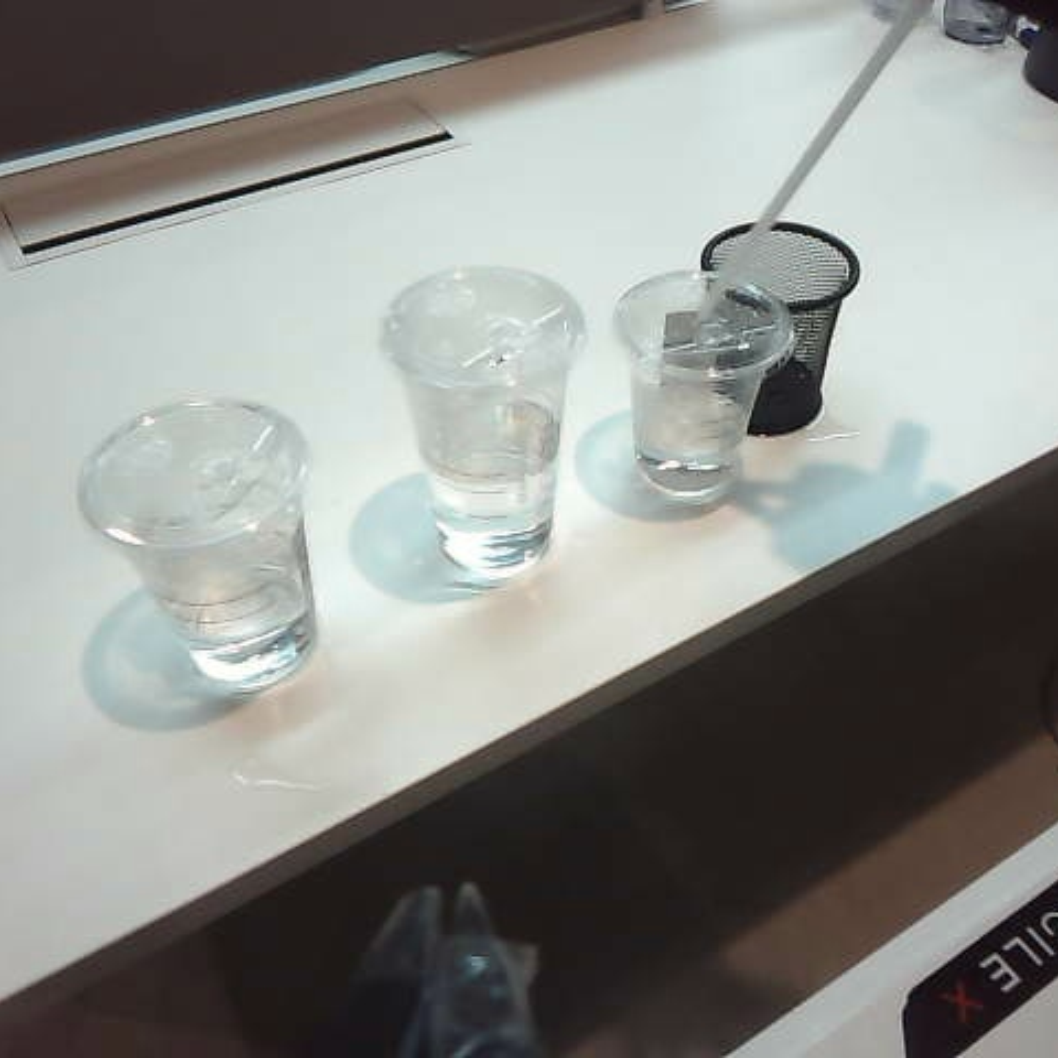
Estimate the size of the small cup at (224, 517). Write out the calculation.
Physical size ≈ 13.6 cm
Edge pixels: (147, 413), (314, 638)
Size in the image = sqrt((314 - 147)^2 + (638 - 413)^2) = 280 px
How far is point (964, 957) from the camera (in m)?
0.412
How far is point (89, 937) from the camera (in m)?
0.420
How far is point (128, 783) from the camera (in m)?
0.469
